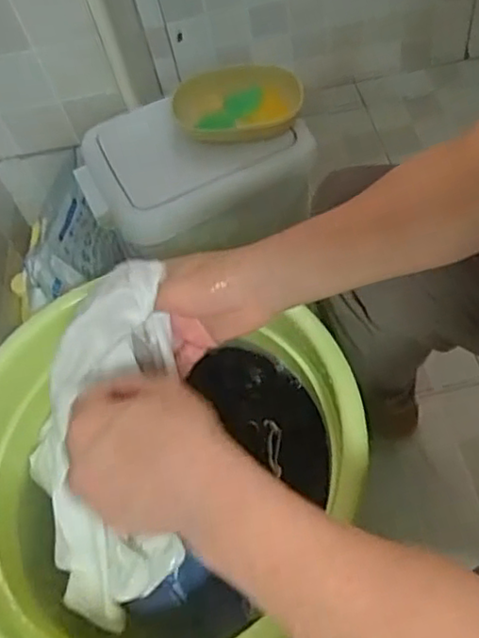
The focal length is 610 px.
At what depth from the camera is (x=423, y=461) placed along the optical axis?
0.852m

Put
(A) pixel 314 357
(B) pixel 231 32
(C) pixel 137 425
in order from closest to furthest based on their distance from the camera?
(C) pixel 137 425 → (A) pixel 314 357 → (B) pixel 231 32

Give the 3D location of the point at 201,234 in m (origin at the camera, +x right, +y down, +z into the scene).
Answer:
(-0.042, -0.099, 0.686)

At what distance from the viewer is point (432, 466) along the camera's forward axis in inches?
33.41

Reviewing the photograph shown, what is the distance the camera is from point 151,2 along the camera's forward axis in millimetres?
983

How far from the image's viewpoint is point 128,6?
0.971m

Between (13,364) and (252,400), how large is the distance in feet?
0.767

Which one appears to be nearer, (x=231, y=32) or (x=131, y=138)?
(x=131, y=138)

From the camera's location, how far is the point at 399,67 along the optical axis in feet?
3.941

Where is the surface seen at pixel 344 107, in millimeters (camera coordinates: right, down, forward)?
(208, -419, 1147)

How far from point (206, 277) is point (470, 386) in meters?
0.574

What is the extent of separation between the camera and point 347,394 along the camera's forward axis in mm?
556

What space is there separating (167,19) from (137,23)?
5.6 cm

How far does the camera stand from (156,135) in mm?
684

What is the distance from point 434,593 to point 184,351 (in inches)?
10.66

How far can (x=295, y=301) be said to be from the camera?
446mm

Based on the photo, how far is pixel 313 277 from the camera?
433 mm

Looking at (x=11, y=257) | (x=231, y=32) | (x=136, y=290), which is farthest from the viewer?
(x=231, y=32)

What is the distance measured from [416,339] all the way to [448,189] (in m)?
0.206

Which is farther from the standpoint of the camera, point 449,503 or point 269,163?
point 449,503

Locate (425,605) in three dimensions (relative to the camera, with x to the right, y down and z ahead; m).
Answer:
(0.078, 0.116, 0.275)

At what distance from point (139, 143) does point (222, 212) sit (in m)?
0.124

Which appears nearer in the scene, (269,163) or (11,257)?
(269,163)
